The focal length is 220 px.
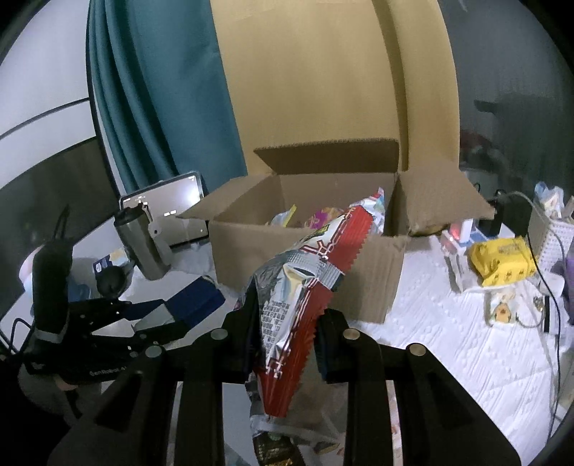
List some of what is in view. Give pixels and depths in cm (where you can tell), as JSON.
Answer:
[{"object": "tablet", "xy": [168, 204], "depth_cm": 50.6}, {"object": "yellow packet", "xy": [502, 258]}, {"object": "steel tumbler", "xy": [138, 243], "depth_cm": 37.6}]

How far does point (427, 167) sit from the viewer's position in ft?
1.066

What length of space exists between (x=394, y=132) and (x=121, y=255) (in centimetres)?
68.5

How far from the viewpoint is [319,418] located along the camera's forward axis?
159 millimetres

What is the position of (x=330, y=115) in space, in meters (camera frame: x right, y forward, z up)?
(0.090, 0.376, 0.230)

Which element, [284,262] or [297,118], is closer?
[284,262]

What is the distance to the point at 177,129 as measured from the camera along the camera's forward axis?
460mm

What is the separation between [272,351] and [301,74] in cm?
43.0

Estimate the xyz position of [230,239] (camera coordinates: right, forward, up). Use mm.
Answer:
(-76, 306, -8)

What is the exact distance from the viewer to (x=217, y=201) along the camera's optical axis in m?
0.396

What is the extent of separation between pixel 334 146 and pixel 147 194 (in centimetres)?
46.9

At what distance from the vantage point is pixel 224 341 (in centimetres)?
7.1

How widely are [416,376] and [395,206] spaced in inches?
14.79

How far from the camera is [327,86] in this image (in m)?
0.342

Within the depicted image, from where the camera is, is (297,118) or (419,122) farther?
(297,118)

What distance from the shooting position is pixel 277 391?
2.90 inches

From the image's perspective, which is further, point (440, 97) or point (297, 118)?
point (297, 118)

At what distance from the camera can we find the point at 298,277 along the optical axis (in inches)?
3.71
